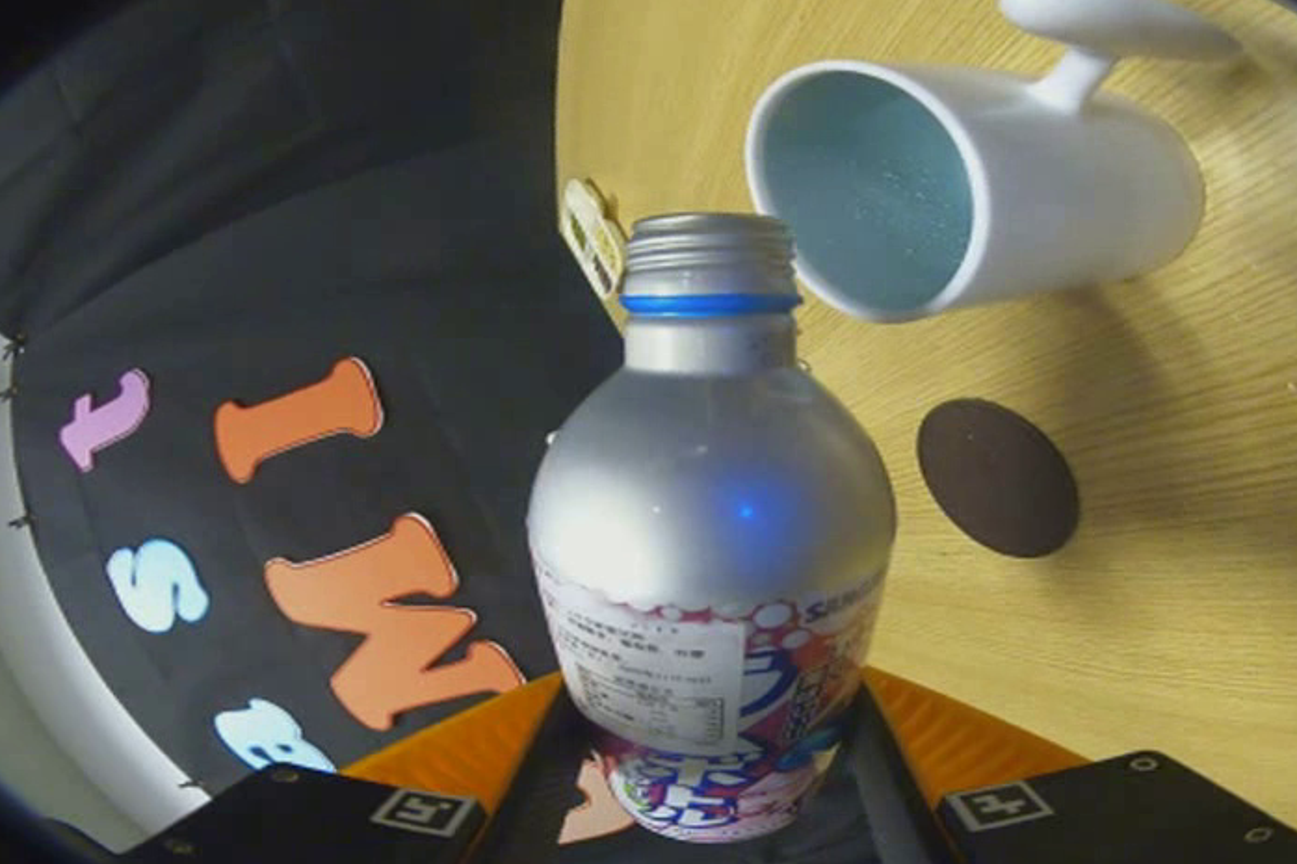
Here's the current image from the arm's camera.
Operator: Which way would a fan aimed from the white cup at the silver bottle near (716, 491) push the air, right or left as seen by the camera?
Robot: left
Operator: Which of the silver bottle near (716, 491) or the white cup has the larger y coordinate if y increases downward in the image?
Robot: the silver bottle
Operator: Turn the photo upside down with a half-turn. Is the silver bottle near (716, 491) then to the right or left of the white cup?
Robot: right
Operator: If the dark brown round coaster near (996, 472) were pushed sideways toward the image's middle, would it go right or left?
Robot: left
Operator: Reading the photo row by row from the top, which of the white cup or the silver bottle near (716, 491) would you reach first?
Robot: the white cup
